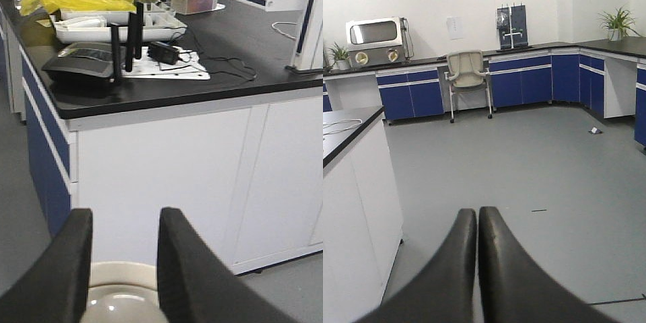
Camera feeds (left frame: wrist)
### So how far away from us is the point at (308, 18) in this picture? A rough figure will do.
1160 mm

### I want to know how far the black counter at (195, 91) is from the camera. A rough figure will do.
1047 mm

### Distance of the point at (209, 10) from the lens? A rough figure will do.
1870 mm

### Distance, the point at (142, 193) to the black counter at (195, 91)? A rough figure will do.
319 mm

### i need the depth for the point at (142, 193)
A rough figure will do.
1166 mm

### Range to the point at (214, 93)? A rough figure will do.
1059 mm

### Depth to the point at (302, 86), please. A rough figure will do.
1174 mm

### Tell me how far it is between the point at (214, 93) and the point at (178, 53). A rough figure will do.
214 mm

